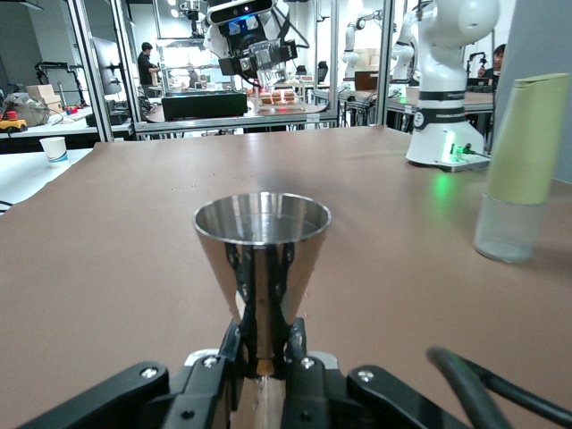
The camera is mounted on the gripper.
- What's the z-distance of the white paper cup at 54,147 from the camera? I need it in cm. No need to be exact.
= 106
